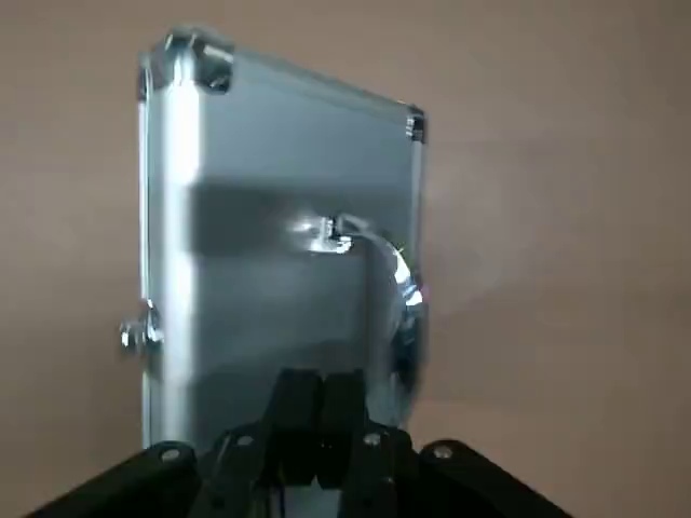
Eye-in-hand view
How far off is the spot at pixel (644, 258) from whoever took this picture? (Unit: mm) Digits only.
399
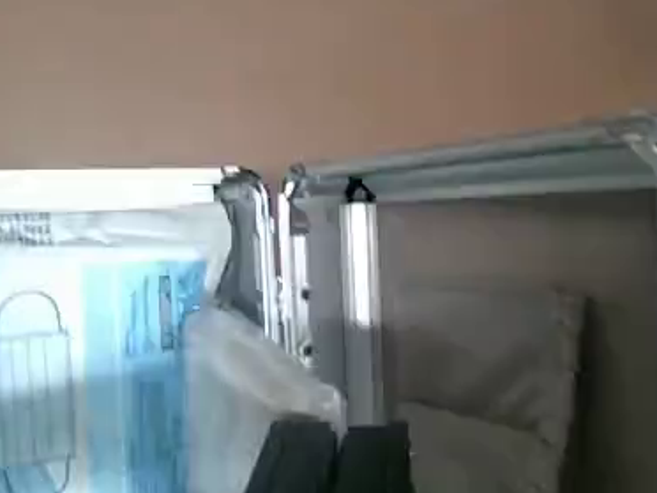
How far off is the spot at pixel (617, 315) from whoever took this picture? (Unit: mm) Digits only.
172
